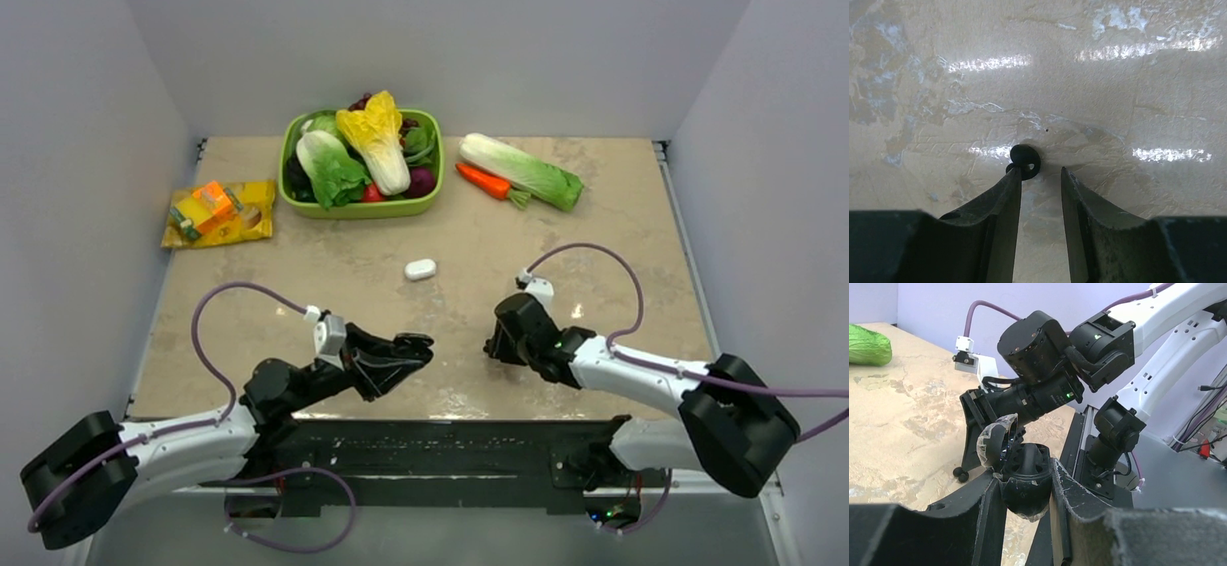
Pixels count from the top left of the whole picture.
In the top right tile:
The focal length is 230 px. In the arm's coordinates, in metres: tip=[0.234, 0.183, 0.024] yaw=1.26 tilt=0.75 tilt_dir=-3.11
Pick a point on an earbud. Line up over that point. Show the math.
Earbud: pixel (1025, 158)
Where the gripper would land: (1046, 167)
Error right in the image ≈ -0.013 m
Error up in the image ≈ 0.007 m
Image right, in the arm's axes = (cos(yaw), sin(yaw)) = (cos(1.26), sin(1.26)) = (0.306, 0.952)
Image up, in the arm's axes = (-sin(yaw), cos(yaw)) = (-0.952, 0.306)
Move = error right × image right + error up × image up = -0.013 × (0.306, 0.952) + 0.007 × (-0.952, 0.306) = (-0.011, -0.010) m
New position = tip + move = (0.234, 0.183) + (-0.011, -0.010) = (0.223, 0.173) m
Length of the move = √((-0.011)² + (-0.010)²) = 0.015 m
Lined up to begin with (within 0.02 m)? 0.015 < 0.02, so yes
